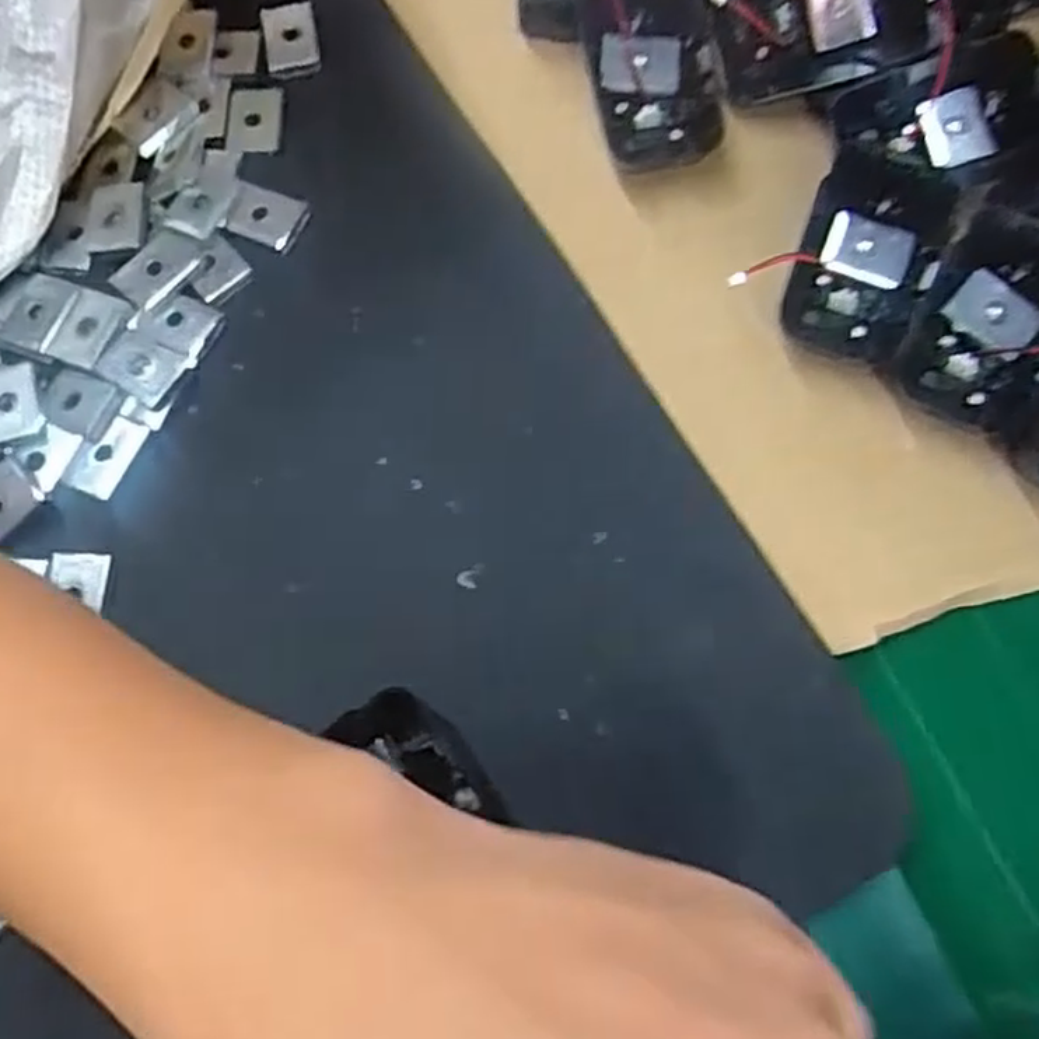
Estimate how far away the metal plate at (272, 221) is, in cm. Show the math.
Edges: (231, 202), (303, 229)
True size ≈ 2.7 cm
Apparent size = √((303 - 231)² + (229 - 202)²) = 77 px
Focal length ≈ 970 px
Depth = focal length × true size / apparent size = 970 × 2.7 / 77 = 34.0 cm
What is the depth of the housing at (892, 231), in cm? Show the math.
Edges: (903, 155), (819, 352)
True size ≈ 7.2 cm
Apparent size = √((903 - 819)² + (352 - 155)²) = 214 px
Depth = focal length × true size / apparent size = 970 × 7.2 / 214 = 32.6 cm
